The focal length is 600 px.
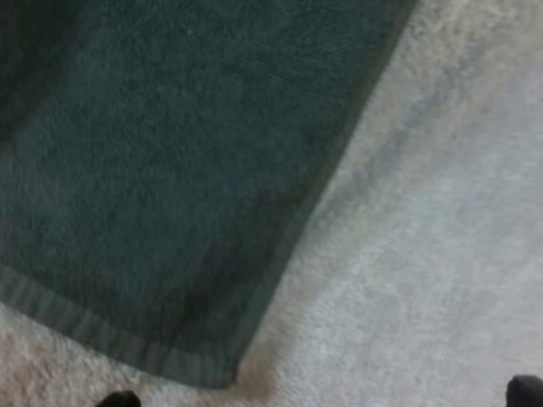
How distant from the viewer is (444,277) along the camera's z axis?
0.850 feet

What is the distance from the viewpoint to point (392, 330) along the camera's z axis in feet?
0.82

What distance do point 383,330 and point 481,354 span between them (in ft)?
0.15

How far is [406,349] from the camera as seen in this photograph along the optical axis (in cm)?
25.0

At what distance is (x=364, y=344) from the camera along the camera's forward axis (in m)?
0.25

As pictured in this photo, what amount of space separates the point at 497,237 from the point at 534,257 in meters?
0.02

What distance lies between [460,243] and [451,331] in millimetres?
39

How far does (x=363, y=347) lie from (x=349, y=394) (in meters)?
0.02

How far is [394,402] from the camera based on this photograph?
0.804 ft

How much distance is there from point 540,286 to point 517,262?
0.054ft

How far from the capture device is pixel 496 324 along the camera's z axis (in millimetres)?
261

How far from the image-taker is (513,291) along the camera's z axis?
0.27 metres

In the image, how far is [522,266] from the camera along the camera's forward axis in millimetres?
268

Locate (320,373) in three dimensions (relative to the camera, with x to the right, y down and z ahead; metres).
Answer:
(0.020, 0.070, 0.242)

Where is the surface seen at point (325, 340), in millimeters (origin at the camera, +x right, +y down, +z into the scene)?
(22, 57, 245)

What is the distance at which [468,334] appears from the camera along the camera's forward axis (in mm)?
257

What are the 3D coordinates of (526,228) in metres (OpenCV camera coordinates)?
(0.118, 0.011, 0.272)
